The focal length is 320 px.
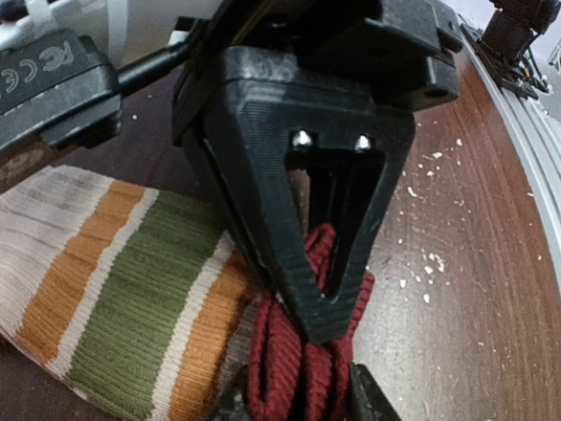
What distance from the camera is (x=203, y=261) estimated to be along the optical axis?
4.50 inches

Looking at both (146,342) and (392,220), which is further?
(392,220)

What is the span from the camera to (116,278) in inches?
4.13

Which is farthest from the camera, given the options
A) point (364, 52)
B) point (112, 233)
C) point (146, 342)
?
point (112, 233)

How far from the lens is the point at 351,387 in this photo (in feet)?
0.255

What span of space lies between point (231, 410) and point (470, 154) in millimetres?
217

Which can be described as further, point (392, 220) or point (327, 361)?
point (392, 220)

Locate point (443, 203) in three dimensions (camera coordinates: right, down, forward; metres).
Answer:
(0.092, -0.004, 0.166)

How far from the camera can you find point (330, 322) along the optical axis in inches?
3.56

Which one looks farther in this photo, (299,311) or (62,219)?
(62,219)

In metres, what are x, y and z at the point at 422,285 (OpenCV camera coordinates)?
(0.064, 0.034, 0.133)

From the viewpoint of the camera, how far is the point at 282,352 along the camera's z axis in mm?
82

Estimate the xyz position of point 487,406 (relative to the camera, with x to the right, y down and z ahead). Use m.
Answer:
(0.089, 0.085, 0.101)

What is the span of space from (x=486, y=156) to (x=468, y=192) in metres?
0.055

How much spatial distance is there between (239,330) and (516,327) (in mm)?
136

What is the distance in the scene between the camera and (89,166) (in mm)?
145

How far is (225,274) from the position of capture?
112mm

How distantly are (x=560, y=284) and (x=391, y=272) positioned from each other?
0.126m

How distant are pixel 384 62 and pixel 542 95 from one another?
1.411 ft

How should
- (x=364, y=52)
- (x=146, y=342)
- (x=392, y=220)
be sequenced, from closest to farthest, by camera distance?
(x=364, y=52), (x=146, y=342), (x=392, y=220)

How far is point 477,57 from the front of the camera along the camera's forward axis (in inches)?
13.14

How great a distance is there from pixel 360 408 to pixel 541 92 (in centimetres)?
48.2

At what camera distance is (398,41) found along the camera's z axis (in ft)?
0.209
